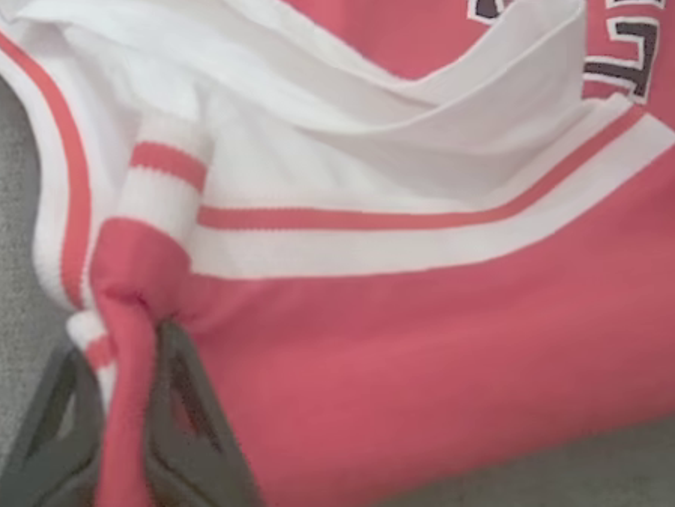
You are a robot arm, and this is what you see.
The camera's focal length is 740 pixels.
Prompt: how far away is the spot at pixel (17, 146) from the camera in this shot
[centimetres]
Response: Approx. 15.9 centimetres

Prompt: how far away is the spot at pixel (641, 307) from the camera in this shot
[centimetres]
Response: Approx. 16.7 centimetres

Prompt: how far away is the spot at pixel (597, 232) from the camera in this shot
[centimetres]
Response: Approx. 18.2 centimetres

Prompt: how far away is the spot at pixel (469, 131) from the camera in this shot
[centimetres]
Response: Approx. 17.1 centimetres

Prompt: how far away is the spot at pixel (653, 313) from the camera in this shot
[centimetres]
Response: Approx. 16.7 centimetres

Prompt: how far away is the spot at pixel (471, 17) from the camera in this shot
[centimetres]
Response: Approx. 22.9 centimetres

